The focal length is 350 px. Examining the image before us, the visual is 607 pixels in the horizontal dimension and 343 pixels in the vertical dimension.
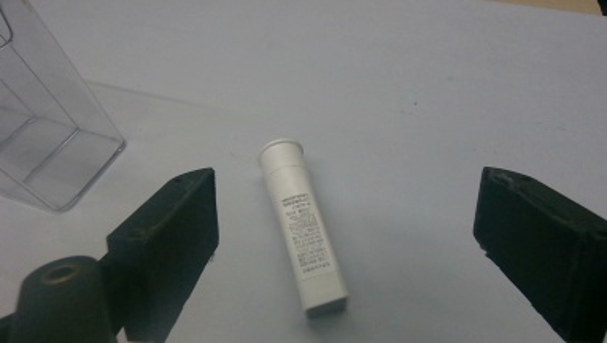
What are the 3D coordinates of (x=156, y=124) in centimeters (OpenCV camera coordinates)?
(-10.1, -3.2, 24.1)

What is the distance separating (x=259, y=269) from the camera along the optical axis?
172 mm

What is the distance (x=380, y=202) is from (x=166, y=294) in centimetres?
13.8

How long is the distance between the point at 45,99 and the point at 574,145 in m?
0.300

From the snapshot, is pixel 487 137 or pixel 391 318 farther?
pixel 487 137

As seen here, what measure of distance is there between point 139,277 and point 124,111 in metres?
0.220

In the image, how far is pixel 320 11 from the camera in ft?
1.037

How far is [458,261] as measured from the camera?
0.546ft

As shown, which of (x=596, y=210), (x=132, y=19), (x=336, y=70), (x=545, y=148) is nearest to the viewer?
(x=596, y=210)

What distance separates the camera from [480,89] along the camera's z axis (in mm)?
238

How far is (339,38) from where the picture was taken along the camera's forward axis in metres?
0.288

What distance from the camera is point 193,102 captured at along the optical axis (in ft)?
0.827

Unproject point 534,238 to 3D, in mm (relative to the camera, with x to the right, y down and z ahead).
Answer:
(51, 15, 75)

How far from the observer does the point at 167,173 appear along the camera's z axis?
0.699 ft

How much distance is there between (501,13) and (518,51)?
0.056m

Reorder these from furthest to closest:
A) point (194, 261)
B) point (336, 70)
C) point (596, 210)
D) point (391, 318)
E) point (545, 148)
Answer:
point (336, 70) → point (545, 148) → point (596, 210) → point (391, 318) → point (194, 261)

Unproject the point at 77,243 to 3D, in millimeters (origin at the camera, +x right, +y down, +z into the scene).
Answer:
(-121, 39, 189)

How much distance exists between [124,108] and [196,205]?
205 millimetres

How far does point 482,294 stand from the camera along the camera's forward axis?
0.156 meters

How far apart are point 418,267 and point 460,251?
23mm

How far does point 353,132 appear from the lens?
22.3cm

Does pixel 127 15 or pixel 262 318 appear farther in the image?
pixel 127 15

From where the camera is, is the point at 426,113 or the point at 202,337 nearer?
the point at 202,337
